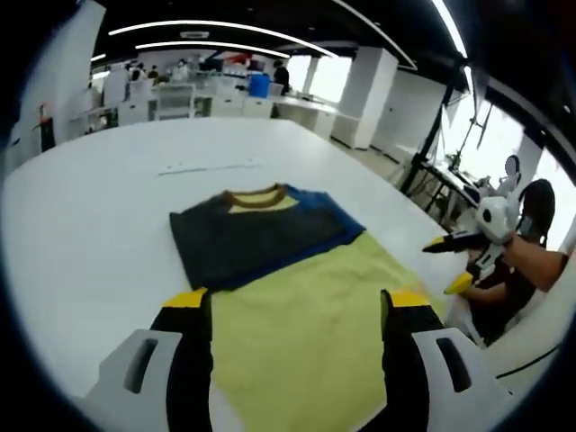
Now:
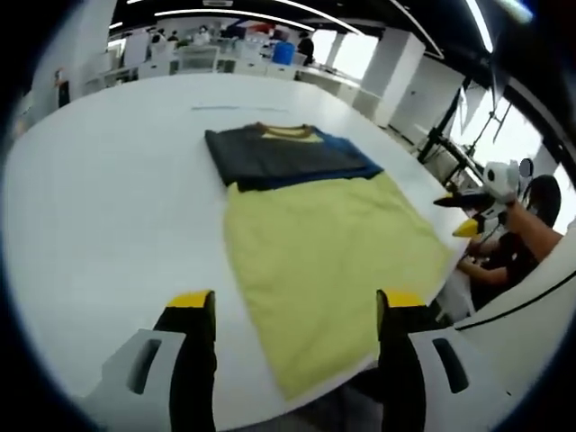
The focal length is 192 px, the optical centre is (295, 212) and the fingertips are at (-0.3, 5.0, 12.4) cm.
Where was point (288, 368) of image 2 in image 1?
out of view
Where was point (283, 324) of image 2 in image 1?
[264, 416]
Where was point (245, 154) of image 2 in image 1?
[211, 244]
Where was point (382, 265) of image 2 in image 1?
[368, 348]
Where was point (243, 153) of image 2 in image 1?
[209, 243]
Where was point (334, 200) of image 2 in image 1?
[312, 284]
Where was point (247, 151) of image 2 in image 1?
[212, 239]
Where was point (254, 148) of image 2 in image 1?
[220, 234]
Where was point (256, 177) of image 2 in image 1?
[223, 278]
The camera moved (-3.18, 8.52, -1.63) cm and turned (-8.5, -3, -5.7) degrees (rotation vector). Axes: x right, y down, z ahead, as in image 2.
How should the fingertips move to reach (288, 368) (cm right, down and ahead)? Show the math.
Match in image 1: out of view, so can't triangulate
Depth ≈ 12.1 cm
Right of the camera ≈ -0.6 cm
Down from the camera ≈ 13.1 cm
Offset = (right, down, depth) - fingertips = (-0.6, 13.1, 12.1) - (-0.3, 5.0, 12.4) = (-0.3, 8.1, -0.3) cm
If I closed now, would that point be between the fingertips? no
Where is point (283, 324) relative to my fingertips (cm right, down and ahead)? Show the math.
Match in image 1: (264, 416)
Lens distortion: too large to triangulate
Depth ≈ 14.8 cm
Right of the camera ≈ -1.1 cm
Down from the camera ≈ 9.9 cm
Offset = (right, down, depth) - fingertips = (-1.1, 9.9, 14.8) - (-0.3, 5.0, 12.4) = (-0.8, 4.9, 2.4) cm
If I closed now, would that point be between the fingertips? no
